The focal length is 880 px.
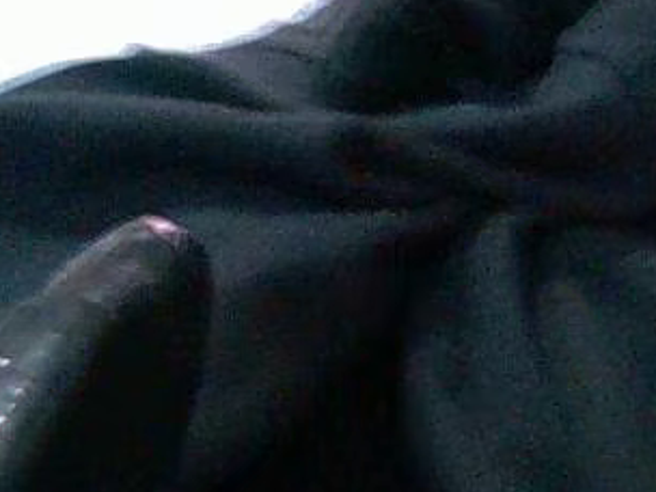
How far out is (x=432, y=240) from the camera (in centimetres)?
14.4

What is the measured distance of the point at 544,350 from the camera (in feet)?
0.431

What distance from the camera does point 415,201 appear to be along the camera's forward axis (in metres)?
0.149

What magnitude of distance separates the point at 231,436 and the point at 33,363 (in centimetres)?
4.5

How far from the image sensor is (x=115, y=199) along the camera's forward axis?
14.6 centimetres

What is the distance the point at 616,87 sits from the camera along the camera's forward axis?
6.10 inches

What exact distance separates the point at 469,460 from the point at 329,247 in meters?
0.038

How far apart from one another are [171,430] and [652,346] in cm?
7.4

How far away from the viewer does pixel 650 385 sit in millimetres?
122

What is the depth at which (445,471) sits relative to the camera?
11.6 centimetres

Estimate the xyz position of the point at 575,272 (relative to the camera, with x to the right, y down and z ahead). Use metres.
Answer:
(0.043, 0.005, 0.146)

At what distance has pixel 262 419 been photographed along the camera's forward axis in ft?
0.377

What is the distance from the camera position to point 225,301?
4.69 inches

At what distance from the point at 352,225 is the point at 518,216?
0.103 feet

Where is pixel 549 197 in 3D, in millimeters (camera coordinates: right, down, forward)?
(40, -9, 154)

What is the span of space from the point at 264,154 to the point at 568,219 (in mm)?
56

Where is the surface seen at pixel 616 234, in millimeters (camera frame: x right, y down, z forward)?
(52, -2, 153)
